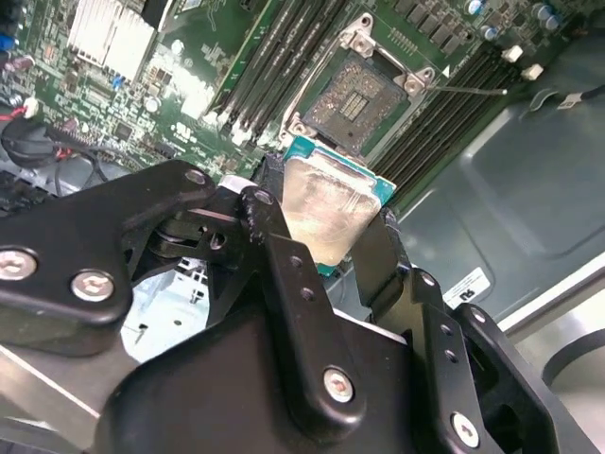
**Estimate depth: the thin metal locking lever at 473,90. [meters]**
The thin metal locking lever at 473,90 sits about 0.261 m away.

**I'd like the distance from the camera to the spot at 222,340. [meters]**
It's roughly 0.067 m from the lens.

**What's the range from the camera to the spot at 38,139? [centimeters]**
Roughly 28.4 cm from the viewpoint.

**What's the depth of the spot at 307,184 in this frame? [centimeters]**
It's about 14.1 cm away.

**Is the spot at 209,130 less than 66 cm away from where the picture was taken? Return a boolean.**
true

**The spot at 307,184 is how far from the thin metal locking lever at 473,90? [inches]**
It comes to 7.3 in.

